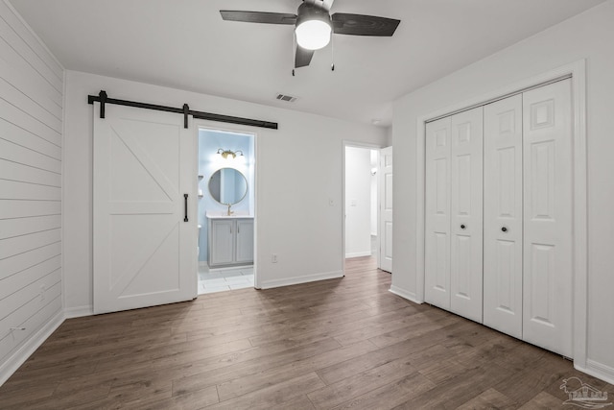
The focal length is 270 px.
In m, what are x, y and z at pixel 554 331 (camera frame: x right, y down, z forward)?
(1.94, 0.99, 2.10)

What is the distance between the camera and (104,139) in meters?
2.90

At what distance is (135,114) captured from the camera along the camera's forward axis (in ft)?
9.96

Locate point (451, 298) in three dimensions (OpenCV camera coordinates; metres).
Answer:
(1.57, 1.01, 2.91)

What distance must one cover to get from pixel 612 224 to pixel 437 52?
6.14ft

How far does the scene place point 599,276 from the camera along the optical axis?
186 cm

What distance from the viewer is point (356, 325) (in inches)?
104

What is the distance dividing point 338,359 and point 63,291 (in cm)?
286

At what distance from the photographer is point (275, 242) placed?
12.7ft

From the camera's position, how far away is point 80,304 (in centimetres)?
284

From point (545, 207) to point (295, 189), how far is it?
9.23 feet

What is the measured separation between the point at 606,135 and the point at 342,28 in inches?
76.2

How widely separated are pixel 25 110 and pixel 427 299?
13.8ft

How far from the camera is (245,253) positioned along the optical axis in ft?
16.4

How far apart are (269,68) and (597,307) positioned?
3.34m

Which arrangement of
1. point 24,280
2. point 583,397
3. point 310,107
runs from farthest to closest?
point 310,107
point 24,280
point 583,397

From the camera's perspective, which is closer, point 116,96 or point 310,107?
point 116,96

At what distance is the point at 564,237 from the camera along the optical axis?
204 centimetres

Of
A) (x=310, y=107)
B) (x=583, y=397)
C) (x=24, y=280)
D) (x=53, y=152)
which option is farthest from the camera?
(x=310, y=107)

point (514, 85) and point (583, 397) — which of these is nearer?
point (583, 397)

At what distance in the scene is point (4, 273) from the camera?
184 centimetres

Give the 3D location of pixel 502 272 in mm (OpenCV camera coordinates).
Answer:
(1787, 615, 2451)
